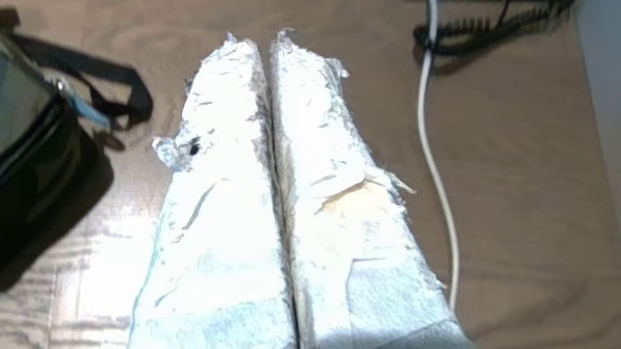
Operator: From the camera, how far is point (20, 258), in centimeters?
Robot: 70.8
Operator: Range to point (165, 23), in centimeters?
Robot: 81.5
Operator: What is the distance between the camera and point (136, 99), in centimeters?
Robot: 77.1
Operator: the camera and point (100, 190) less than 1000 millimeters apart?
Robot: yep
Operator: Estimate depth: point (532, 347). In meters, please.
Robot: 0.763
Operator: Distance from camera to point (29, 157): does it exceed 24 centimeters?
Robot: yep
